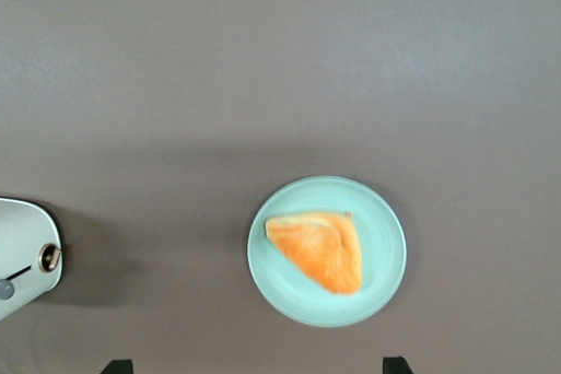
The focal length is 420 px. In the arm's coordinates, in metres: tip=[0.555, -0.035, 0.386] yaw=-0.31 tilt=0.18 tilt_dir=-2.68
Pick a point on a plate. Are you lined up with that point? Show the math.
Plate: pixel (378, 273)
Spot straight below the gripper: (323, 174)
Error right in the image ~ 0.073 m
Error up in the image ~ -0.129 m
Image right, in the arm's axes = (cos(yaw), sin(yaw)) = (cos(-0.31), sin(-0.31)) = (0.952, -0.305)
Image up, in the arm's axes = (-sin(yaw), cos(yaw)) = (0.305, 0.952)
Move = error right * image right + error up * image up = 0.073 * (0.952, -0.305) + (-0.129) * (0.305, 0.952) = (0.030, -0.145) m
New position = tip + move = (0.555, -0.035) + (0.030, -0.145) = (0.585, -0.180) m
Length of the move = sqrt(0.030**2 + (-0.145)**2) = 0.148 m
Lined up (within 0.02 m)? 0.148 >= 0.02, so no
